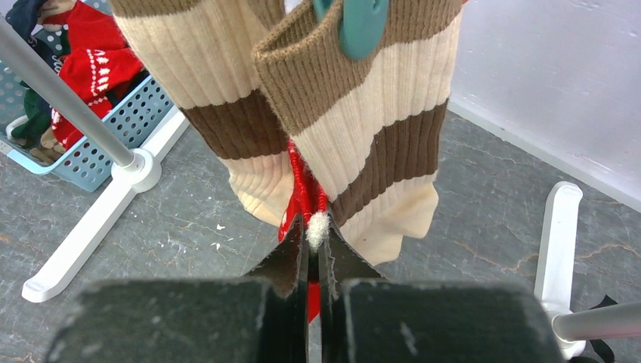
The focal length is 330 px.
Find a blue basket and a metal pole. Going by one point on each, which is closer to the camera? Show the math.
Blue basket: at (83, 166), depth ≈ 41.5 cm
Metal pole: at (29, 67), depth ≈ 27.4 cm
Compare the depths: 27.4 < 41.5
Closer: metal pole
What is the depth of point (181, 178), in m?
0.46
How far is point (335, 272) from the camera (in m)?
0.08
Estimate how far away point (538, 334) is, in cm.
3.1
